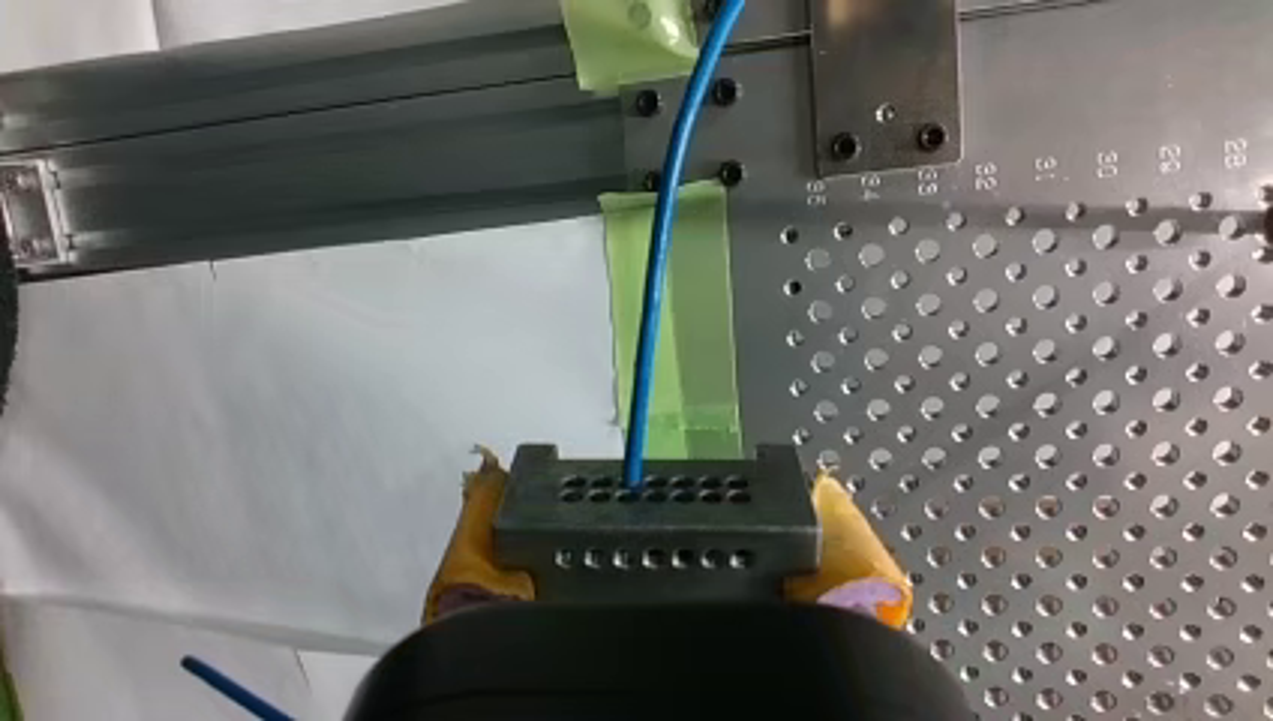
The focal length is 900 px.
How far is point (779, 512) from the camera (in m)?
0.117
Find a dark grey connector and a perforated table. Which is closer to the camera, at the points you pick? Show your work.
Dark grey connector: pixel (656, 503), depth: about 12.0 cm
Perforated table: pixel (1082, 452), depth: about 33.8 cm
Comparison: 12.0 < 33.8
Answer: dark grey connector
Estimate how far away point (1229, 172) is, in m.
0.308
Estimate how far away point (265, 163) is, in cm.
40.2
